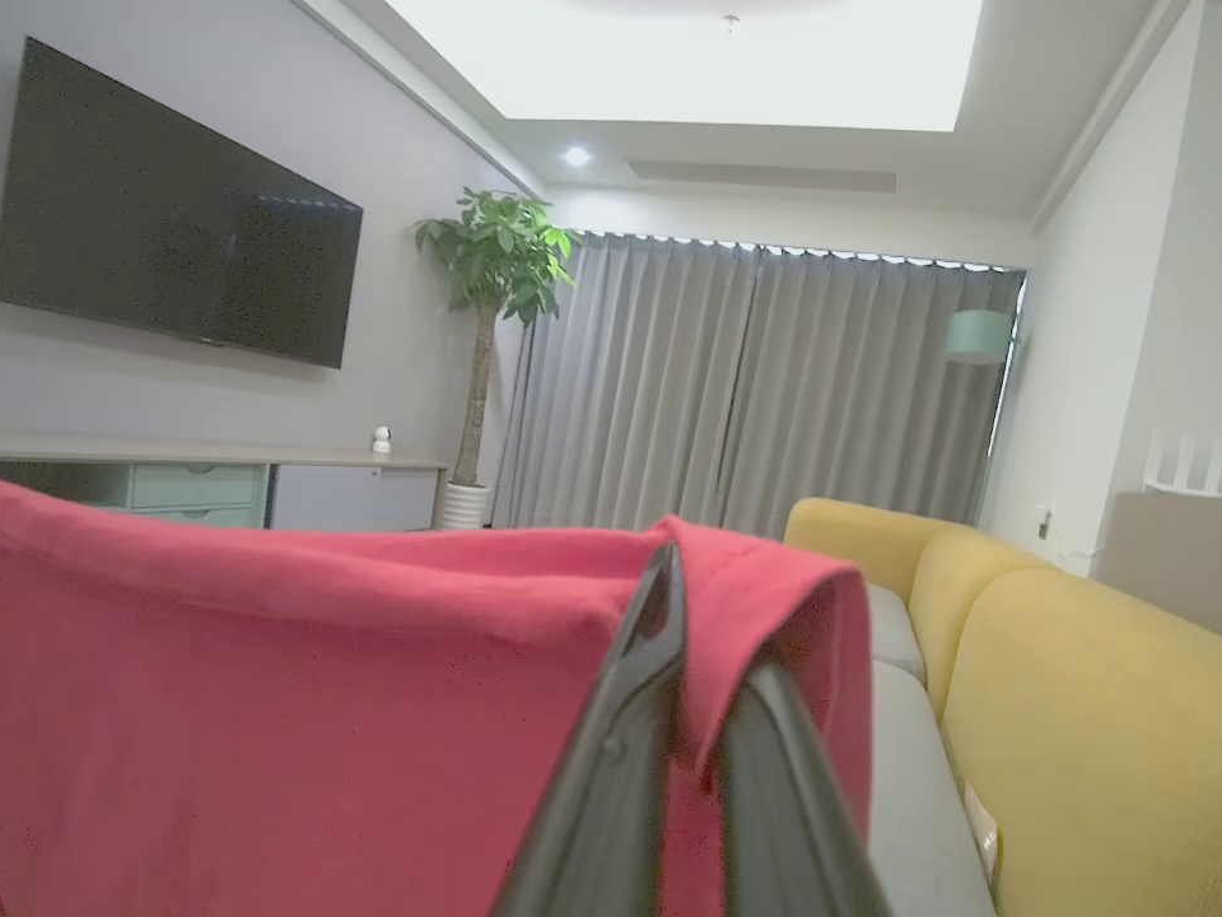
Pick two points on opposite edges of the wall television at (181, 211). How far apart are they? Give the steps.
True size ≈ 72.9 cm
Opposite edges: (156, 333), (200, 123)
Apparent size = √((200 - 156)² + (333 - 123)²) = 215 px
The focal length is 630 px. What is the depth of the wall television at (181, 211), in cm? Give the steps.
Distance = focal length · true size / apparent size = 630 · 72.9 / 215 = 213.6 cm
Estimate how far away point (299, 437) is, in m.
2.78
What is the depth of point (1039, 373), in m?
2.67
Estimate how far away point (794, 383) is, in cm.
379.2
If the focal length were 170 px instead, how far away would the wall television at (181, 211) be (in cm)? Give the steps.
Distance = focal length · true size / apparent size = 170 · 72.9 / 215 = 57.6 cm
